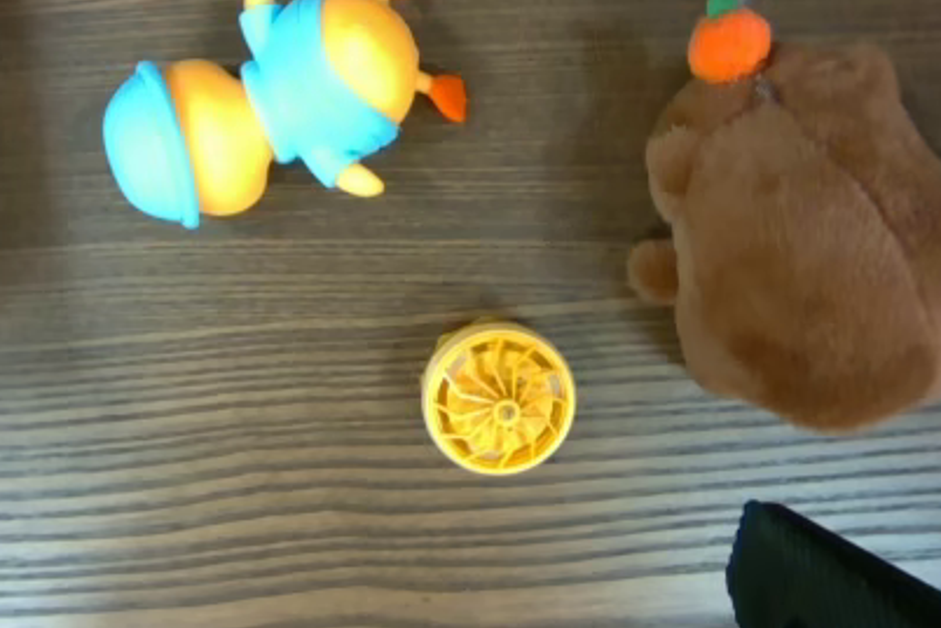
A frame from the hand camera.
Q: Should the hand be moved left or right to match up with the yellow disc at (499, 385)?
[1] left
[2] right
A: [2]
Q: do i go right to grab the blue-and-orange duck toy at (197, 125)?
[1] No
[2] Yes
A: [1]
Q: How far forward along the approach axis does the yellow disc at (499, 385) sit relative to the gripper's fingertips?
[1] 0.139 m
[2] 0.246 m
[3] 0.079 m
[4] 0.434 m
A: [1]
Q: Relative to the claw's center line in the wrist camera, how far up or down is the blue-and-orange duck toy?
A: up: 0.011 m
Q: How far ahead of the fingertips is the brown plush, measured along the gripper's pointing direction?
[1] 0.227 m
[2] 0.099 m
[3] 0.150 m
[4] 0.344 m
A: [2]
Q: is the brown plush more right than the gripper fingers
[1] No
[2] Yes
A: [2]
